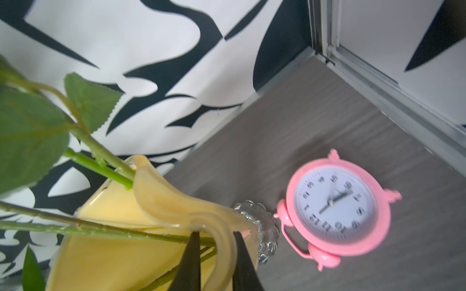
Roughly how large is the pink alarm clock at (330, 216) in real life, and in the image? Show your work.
Actual span ~ 13.3 cm
Opposite edges: (304, 257), (363, 169)
Span in the image = sqrt((363 - 304)**2 + (257 - 169)**2) = 106 px
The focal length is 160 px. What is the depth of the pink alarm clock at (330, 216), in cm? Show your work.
Distance = focal length * actual span / span in the image = 160 * 13.3 / 106 = 20.1 cm
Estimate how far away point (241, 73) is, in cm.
32.6
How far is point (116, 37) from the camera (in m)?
0.213
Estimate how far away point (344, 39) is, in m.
0.301
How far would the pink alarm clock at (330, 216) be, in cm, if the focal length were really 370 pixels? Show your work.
Distance = focal length * actual span / span in the image = 370 * 13.3 / 106 = 46.4 cm
